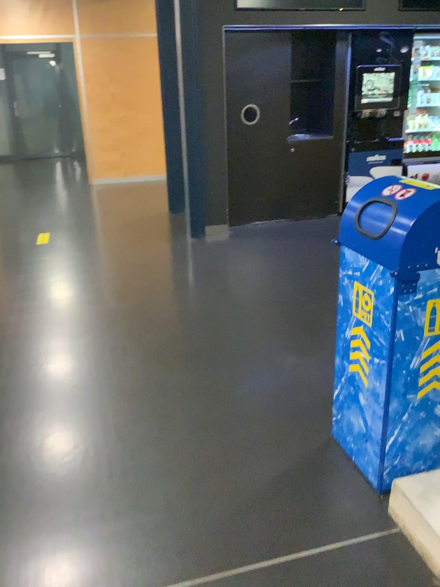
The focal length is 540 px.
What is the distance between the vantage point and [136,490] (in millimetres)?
2034

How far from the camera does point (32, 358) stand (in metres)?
3.01

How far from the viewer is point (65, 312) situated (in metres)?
3.58

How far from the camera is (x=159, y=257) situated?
4614 mm

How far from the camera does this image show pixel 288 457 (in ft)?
7.20

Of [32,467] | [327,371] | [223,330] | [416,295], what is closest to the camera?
[416,295]

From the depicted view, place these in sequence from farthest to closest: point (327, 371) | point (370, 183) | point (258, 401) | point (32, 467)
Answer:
point (327, 371) → point (258, 401) → point (32, 467) → point (370, 183)

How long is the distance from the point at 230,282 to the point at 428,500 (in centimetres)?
245

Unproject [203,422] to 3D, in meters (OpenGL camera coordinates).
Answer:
(-0.08, -0.57, -2.43)

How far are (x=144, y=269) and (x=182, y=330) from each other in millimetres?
1161

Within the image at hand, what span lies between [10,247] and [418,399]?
4.09 meters

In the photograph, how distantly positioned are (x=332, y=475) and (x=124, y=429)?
905 millimetres

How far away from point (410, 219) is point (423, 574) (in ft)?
3.48

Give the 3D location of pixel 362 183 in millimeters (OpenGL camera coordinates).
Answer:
(510, 393, -1928)

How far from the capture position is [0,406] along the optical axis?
8.46ft

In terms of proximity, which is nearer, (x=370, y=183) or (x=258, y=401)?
(x=370, y=183)

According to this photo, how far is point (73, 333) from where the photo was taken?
330 cm

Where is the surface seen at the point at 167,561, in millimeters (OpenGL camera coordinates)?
(-166, -846, -1736)

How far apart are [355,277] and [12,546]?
1444 mm

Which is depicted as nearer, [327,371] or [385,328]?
[385,328]

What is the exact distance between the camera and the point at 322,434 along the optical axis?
7.69 feet

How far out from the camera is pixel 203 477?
2.09 metres

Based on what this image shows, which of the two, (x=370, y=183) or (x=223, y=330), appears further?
(x=223, y=330)
